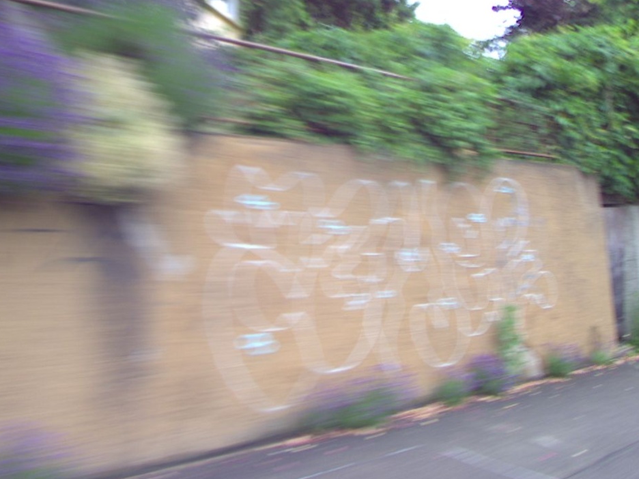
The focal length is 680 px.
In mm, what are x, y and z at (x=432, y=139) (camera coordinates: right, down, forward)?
(1077, -927, 6752)

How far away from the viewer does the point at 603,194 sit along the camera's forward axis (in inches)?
379

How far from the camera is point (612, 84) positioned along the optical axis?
9535 millimetres

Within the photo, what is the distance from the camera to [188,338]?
171 inches

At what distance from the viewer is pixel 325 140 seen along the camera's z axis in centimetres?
554

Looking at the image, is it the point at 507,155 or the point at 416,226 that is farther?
the point at 507,155

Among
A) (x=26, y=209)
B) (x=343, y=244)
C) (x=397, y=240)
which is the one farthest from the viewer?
(x=397, y=240)

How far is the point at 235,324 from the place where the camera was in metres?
4.67

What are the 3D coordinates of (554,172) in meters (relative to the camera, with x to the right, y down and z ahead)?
(2.78, -0.76, 8.51)

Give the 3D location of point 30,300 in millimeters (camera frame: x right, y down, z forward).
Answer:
(-1606, 325, 3613)

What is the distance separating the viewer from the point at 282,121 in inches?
208

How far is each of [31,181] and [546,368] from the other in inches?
246

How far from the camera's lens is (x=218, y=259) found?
4621 mm

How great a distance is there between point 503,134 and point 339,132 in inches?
156

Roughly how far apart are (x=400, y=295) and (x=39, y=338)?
335 cm

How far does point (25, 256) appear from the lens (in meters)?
3.62

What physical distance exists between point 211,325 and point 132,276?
0.70 metres

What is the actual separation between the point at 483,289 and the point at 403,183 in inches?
60.9

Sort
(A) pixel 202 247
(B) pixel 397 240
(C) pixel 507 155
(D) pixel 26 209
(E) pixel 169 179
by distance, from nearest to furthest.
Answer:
1. (D) pixel 26 209
2. (E) pixel 169 179
3. (A) pixel 202 247
4. (B) pixel 397 240
5. (C) pixel 507 155

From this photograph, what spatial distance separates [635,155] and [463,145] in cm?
463

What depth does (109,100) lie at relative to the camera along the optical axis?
152 inches

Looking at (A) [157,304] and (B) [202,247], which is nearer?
(A) [157,304]

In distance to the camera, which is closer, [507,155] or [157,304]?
[157,304]
